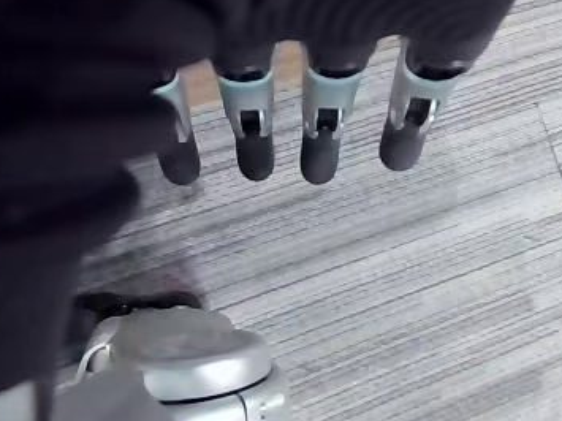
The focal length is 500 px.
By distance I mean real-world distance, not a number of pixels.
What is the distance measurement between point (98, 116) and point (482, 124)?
60.7 cm

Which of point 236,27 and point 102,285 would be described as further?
point 102,285

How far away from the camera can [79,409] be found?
212mm

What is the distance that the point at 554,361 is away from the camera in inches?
23.52

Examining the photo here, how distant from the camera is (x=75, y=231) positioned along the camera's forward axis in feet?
0.255

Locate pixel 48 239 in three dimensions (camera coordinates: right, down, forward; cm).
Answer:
(-3.4, 0.4, 7.2)

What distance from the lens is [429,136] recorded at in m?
0.595

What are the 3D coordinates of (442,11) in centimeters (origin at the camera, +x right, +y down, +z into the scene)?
(2.6, -3.2, 8.5)

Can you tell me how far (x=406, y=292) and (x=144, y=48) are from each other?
0.546 meters

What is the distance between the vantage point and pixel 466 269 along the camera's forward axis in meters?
0.589

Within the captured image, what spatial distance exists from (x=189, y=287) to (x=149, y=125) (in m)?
0.469

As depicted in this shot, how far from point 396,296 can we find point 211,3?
54.0cm

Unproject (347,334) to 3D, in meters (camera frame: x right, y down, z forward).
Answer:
(0.074, 0.139, 0.556)

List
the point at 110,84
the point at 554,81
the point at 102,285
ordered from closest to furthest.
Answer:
the point at 110,84 → the point at 102,285 → the point at 554,81

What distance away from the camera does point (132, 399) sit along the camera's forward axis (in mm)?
228

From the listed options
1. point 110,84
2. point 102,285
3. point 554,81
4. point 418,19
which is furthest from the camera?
point 554,81

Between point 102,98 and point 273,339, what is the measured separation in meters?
0.498

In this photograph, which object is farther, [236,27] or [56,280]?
[56,280]

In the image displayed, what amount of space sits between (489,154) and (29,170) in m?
0.614

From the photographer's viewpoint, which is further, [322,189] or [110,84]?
[322,189]

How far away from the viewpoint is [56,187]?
2.71 inches

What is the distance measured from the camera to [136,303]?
517mm

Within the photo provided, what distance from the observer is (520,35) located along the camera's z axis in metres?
0.626
